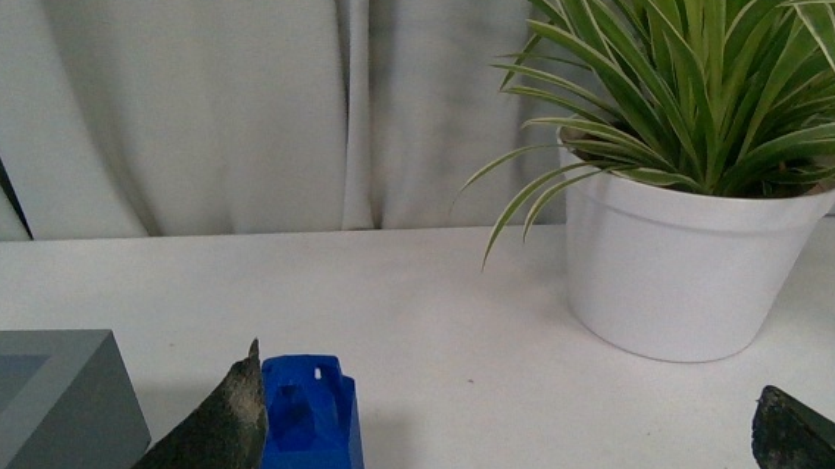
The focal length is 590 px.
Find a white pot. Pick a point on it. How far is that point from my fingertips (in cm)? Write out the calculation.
Where the fingertips would meet: at (496, 398), depth ≈ 10.0 cm
White pot: at (676, 274), depth ≈ 36.2 cm
Forward = object depth − fingertip depth = 36.2 − 10.0 = 26.2 cm
Right of the fingertips ≈ 13.2 cm
Down from the fingertips ≈ -1.8 cm
Straight-line distance = √(forward² + right² + down²) = √(26.2² + 13.2² + (-1.8)²) = 29.4 cm
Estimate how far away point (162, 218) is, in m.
0.563
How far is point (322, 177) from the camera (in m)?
0.535
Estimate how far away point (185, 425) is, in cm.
8.2
